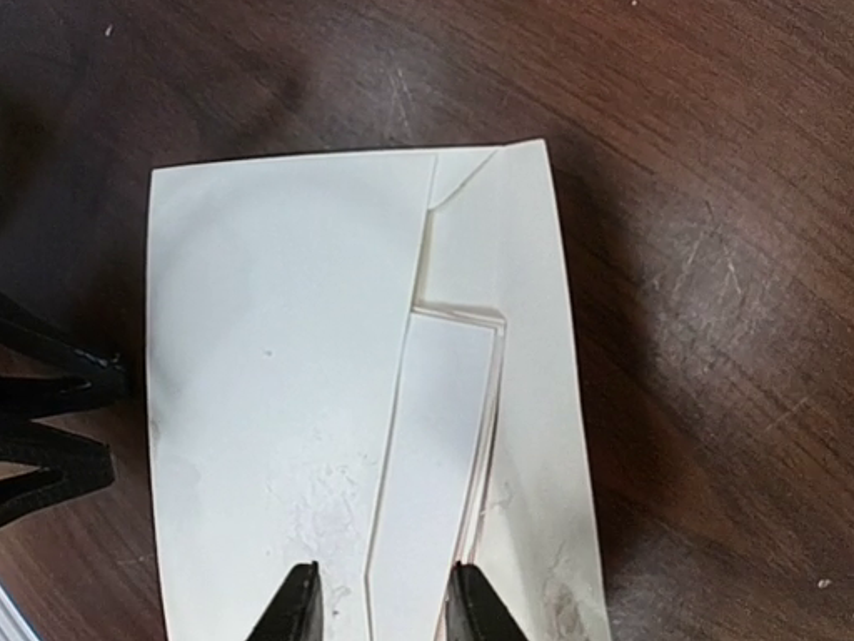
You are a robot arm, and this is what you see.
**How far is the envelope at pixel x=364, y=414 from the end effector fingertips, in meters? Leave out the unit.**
0.053

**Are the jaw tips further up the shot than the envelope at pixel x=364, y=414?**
no

